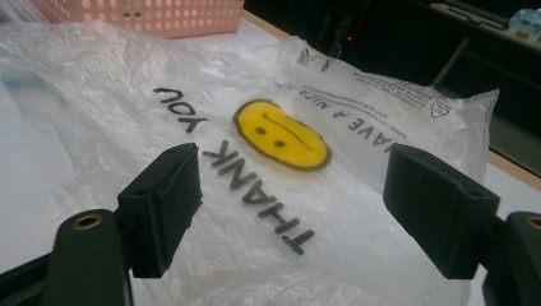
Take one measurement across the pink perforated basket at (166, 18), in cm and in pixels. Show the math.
Physical size ~ 27.2 cm
Edges: (49, 19), (239, 19)
Size in the image = 239 - 49 = 190 px
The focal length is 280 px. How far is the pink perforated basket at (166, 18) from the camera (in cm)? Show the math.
Depth = focal length * physical size / size in the image = 280 * 27.2 / 190 = 40.1 cm
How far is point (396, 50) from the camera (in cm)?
171.1
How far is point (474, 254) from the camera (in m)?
0.071
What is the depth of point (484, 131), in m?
0.251
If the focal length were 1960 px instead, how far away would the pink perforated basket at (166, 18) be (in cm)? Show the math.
Depth = focal length * physical size / size in the image = 1960 * 27.2 / 190 = 280.6 cm
